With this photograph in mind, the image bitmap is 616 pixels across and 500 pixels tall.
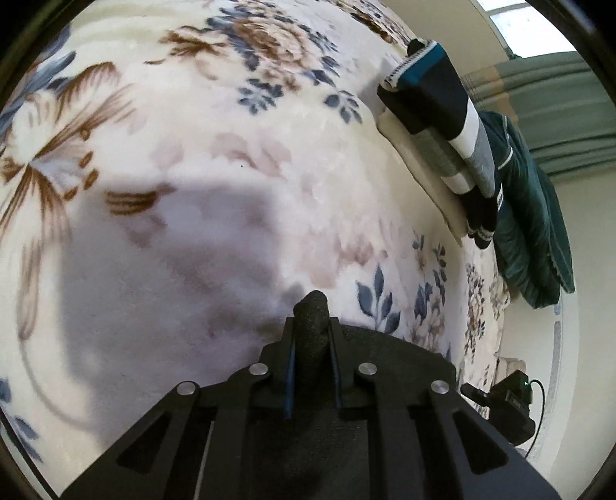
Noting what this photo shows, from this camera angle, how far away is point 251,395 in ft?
0.21

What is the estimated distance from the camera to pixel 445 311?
11.11 inches

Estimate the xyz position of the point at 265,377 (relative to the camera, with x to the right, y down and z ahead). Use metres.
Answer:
(-0.015, 0.038, 0.071)

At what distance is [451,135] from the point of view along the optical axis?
19.1cm

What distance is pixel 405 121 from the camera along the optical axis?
20.7 cm

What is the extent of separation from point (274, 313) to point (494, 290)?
747mm

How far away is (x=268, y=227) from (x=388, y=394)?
10.0cm

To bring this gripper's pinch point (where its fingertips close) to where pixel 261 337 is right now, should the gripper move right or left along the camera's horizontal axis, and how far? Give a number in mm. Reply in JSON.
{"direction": "left", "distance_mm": 26}

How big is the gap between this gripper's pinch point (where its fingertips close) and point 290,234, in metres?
0.05

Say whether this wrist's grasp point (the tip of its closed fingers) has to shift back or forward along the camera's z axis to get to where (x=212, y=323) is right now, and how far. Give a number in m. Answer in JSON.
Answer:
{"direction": "back", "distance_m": 0.030}

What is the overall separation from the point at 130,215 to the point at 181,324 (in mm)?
54

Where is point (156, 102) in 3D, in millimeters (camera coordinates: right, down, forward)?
(-85, -87, 86)

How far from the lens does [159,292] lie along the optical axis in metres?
0.09

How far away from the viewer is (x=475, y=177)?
0.714ft

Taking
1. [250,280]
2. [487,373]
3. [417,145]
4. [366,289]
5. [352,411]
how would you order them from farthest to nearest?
[487,373]
[417,145]
[366,289]
[250,280]
[352,411]

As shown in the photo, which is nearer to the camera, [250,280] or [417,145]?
[250,280]

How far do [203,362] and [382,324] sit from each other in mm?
140

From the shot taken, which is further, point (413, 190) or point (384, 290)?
point (413, 190)

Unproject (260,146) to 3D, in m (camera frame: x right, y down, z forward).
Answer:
(-0.031, -0.069, 0.127)

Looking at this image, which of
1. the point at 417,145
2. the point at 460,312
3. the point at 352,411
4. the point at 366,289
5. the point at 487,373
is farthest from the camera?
the point at 487,373

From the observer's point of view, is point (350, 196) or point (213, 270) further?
point (350, 196)

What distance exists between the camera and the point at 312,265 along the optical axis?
14.3 cm

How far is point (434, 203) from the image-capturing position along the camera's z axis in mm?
301

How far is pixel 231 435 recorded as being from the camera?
45 millimetres

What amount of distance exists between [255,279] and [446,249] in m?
0.30

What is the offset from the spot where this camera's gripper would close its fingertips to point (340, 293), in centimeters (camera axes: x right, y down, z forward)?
(1.9, -1.3, 2.5)

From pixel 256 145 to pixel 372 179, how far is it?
11.4cm
